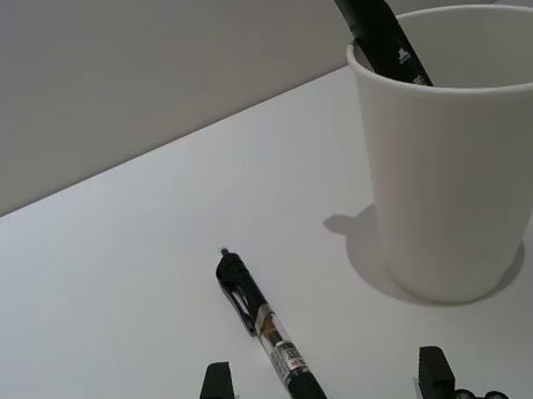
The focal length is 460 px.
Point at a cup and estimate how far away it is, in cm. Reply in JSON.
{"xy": [463, 148], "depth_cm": 16.3}
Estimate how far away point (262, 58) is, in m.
0.392
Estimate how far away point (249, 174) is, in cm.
34.4
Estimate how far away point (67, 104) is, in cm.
30.9
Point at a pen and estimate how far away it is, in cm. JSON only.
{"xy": [240, 288], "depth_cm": 25.2}
